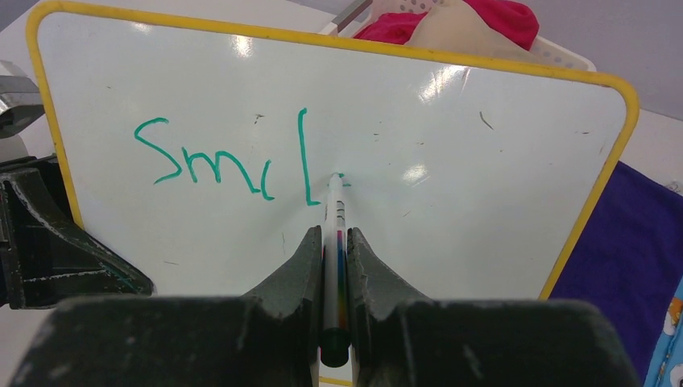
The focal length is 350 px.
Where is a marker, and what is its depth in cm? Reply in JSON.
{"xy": [335, 338], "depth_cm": 9.1}
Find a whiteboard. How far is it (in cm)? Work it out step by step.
Position in the image: (473, 143)
Edge pixels: (55, 140), (589, 210)
Apparent size = √((589 − 55)² + (210 − 140)²) = 539 px
True size ≈ 34.1 cm
Depth = focal length × true size ÷ apparent size = 350 × 34.1 ÷ 539 = 22.1 cm
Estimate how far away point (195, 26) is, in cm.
19.1
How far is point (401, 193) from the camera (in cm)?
22.2
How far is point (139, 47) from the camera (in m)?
0.194
